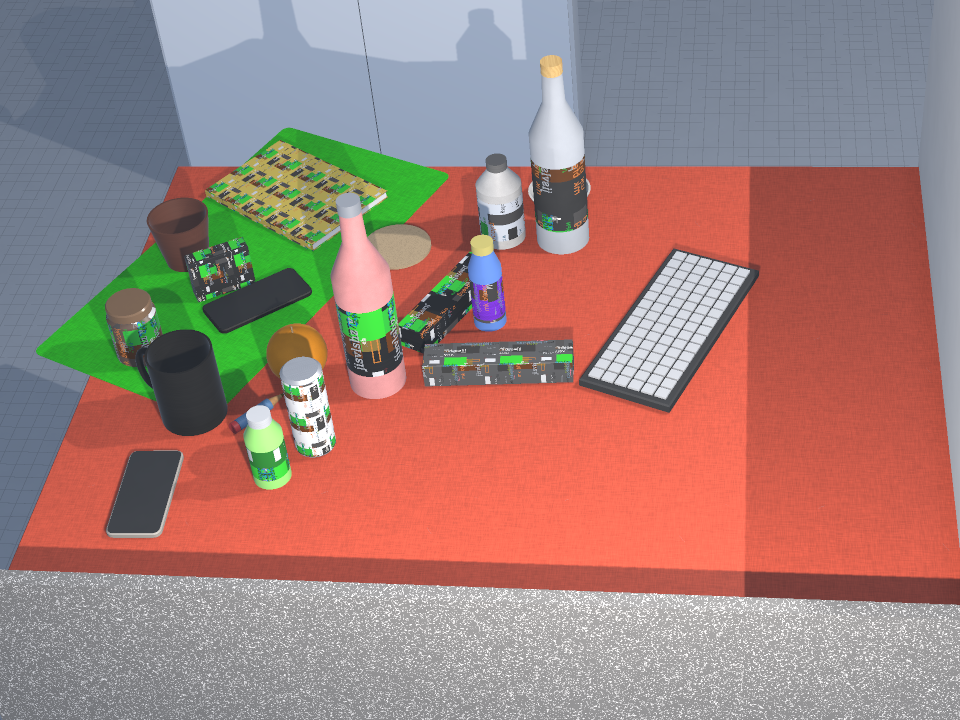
Tell me the distance from the viewpoint to the surface at column 605, row 384. Tell me briefly.
I'd say 228 cm.
Estimate depth: the bottle at column 366, row 308. Tell me briefly.
Maybe 221 cm.
What's the straight distance from the phone at column 145, row 494 over to the coaster at column 401, row 245? Tell me briefly.
I'd say 57 cm.
